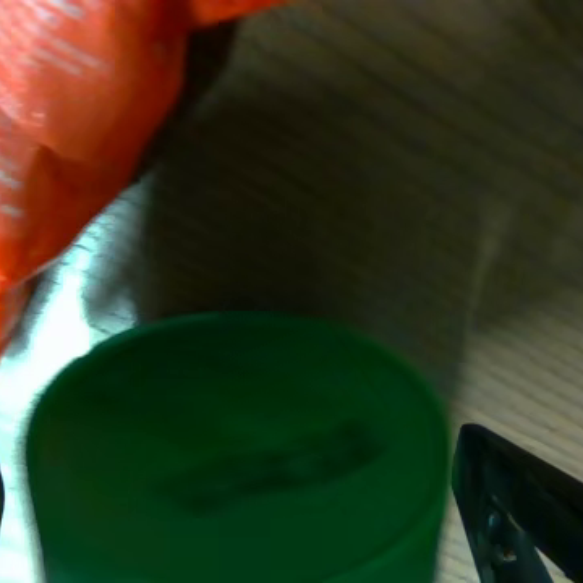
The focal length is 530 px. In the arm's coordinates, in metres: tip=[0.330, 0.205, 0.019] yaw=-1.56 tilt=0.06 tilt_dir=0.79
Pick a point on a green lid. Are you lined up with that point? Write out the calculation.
Green lid: at (238, 452)
Spot straight below the gripper: (212, 482)
Gap right in the picture ≈ 0.005 m
Gap up in the picture ≈ 0.006 m
Picture right, in the arm's axes = (cos(yaw), sin(yaw)) = (cos(-1.56), sin(-1.56)) = (0.011, -1.000)
Picture up, in the arm's axes = (-sin(yaw), cos(yaw)) = (1.000, 0.011)
Move = gap right × picture right + gap up × picture up = 0.005 × (0.011, -1.000) + 0.006 × (1.000, 0.011) = (0.006, -0.005) m
New position = tip + move = (0.330, 0.205) + (0.006, -0.005) = (0.336, 0.200) m
Length of the move = √(0.006² + (-0.005)²) = 0.008 m
Lined up (within 0.02 m)? 0.008 < 0.02, so yes
